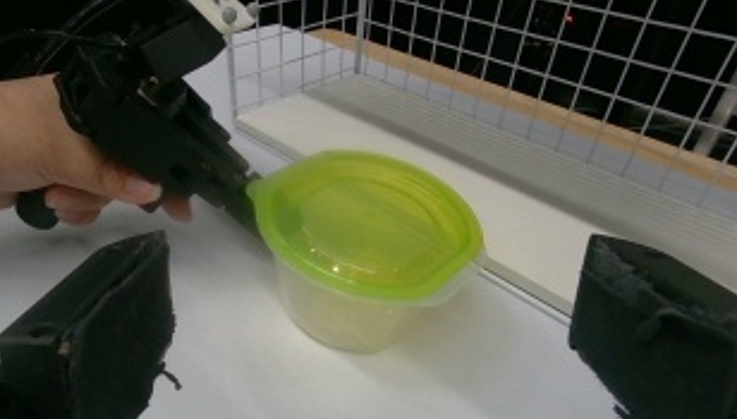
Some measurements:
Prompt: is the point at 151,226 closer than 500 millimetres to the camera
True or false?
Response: True.

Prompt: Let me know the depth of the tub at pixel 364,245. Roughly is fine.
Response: ~245 millimetres.

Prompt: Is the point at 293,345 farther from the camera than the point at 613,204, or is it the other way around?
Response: The point at 613,204.

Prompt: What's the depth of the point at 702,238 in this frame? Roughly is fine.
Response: ~346 millimetres.

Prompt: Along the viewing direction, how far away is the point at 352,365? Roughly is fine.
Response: ~254 millimetres.

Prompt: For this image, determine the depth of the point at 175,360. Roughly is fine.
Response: ~245 millimetres.

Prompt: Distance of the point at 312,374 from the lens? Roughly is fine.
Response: ~247 millimetres.

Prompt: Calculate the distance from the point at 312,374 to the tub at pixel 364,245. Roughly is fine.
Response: ~68 millimetres.

